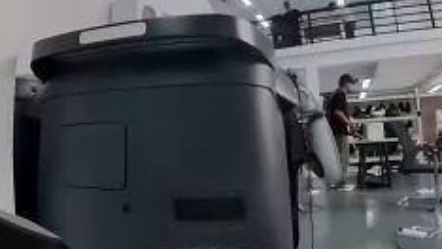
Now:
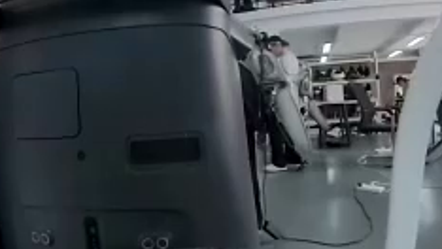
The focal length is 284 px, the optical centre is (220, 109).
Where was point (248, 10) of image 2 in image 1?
[286, 46]
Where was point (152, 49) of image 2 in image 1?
[199, 108]
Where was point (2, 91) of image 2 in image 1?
[52, 136]
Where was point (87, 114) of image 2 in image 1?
[134, 168]
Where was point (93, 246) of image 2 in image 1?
out of view
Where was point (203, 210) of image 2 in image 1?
out of view
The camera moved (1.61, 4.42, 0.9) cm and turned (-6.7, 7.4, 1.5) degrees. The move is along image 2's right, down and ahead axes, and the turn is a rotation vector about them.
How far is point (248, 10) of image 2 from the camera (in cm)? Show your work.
In image 1: (286, 46)
Lens distortion: small
Without the rotation = (286, 46) rotated by (6.7, -7.4, -1.5) degrees = (248, 11)
Parallax in y = 11 - 10 = 1 px, too small to triangulate
Depth by eye ≈ 573.8 cm
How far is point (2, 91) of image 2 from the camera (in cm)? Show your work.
In image 1: (52, 136)
Lens distortion: too large to triangulate
Depth by eye ≈ 48.8 cm
